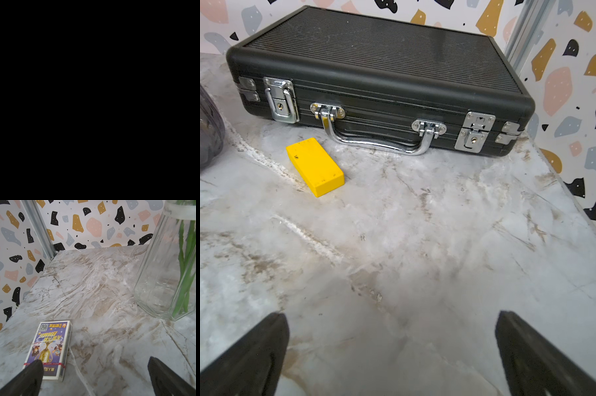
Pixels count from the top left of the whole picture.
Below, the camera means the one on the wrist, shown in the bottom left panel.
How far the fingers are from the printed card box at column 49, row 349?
Approximately 11.0 centimeters.

